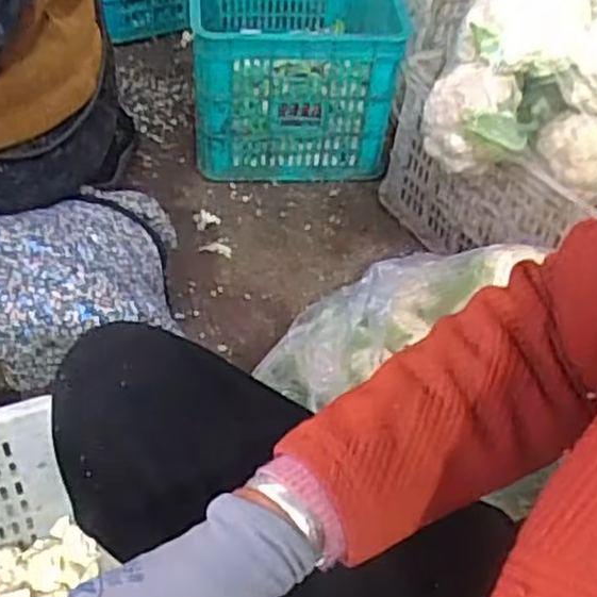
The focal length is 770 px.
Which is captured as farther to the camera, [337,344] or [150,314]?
[337,344]

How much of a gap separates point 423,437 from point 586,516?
0.152 meters

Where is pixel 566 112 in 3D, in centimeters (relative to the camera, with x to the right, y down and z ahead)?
(36.6, -24.7, 111.9)

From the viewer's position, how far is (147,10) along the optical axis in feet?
5.779

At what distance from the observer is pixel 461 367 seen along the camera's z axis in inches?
14.24

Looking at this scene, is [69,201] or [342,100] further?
[342,100]

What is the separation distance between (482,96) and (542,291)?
0.716m

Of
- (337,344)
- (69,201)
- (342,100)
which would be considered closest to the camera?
(69,201)

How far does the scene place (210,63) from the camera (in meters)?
1.308

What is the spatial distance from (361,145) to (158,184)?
36.7 centimetres

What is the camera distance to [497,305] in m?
0.386

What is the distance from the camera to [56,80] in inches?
28.64

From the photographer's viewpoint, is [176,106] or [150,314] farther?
[176,106]

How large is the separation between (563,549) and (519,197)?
3.247 feet

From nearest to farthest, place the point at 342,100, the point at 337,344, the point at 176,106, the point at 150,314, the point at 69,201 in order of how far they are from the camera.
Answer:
the point at 150,314 < the point at 69,201 < the point at 337,344 < the point at 342,100 < the point at 176,106

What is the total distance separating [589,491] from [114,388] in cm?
32.5

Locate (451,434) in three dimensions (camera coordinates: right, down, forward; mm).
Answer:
(71, 65, 356)

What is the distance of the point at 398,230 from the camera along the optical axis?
138.0 centimetres

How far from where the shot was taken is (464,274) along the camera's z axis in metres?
0.941

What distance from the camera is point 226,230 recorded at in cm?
133.9

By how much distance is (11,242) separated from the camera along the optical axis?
69.8 centimetres

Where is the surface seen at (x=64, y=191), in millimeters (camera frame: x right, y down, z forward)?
(-238, -104, 796)

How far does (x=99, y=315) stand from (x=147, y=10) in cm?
127.0
